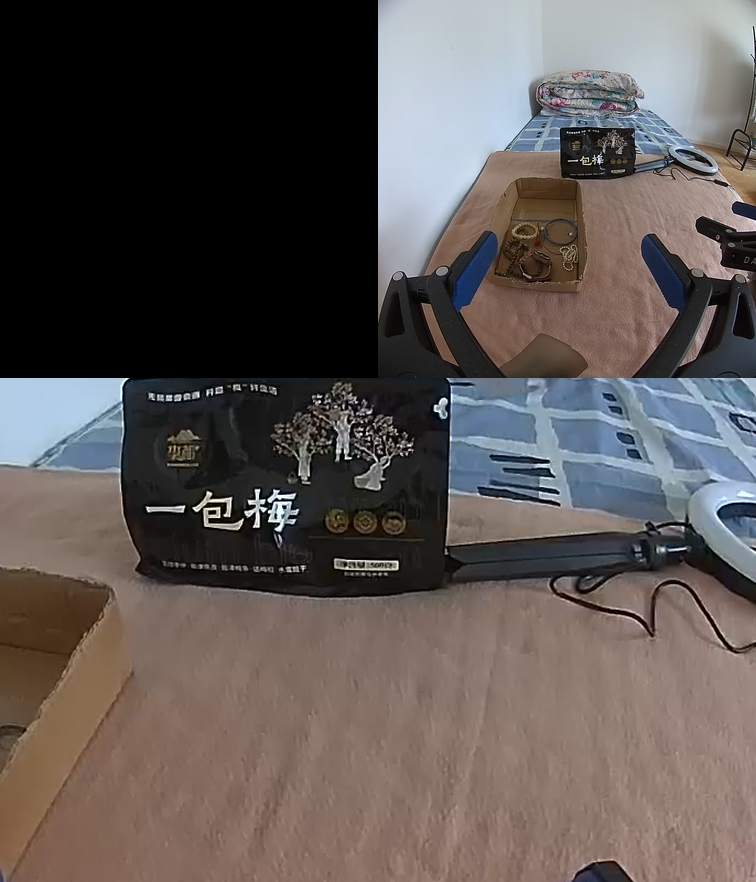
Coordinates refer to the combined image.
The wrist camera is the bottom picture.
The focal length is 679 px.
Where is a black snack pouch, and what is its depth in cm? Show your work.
Location: (287, 481)
Edges: (121, 482), (448, 485)
Span in the image = √((448 - 121)² + (485 - 482)²) = 327 px
Physical span ≈ 23.4 cm
Depth = focal length · physical span / span in the image = 679 · 23.4 / 327 = 48.6 cm
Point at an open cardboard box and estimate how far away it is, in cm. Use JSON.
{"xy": [74, 696], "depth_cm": 35.5}
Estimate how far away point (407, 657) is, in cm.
42.9
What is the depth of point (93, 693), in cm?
38.3
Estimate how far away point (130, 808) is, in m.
0.351
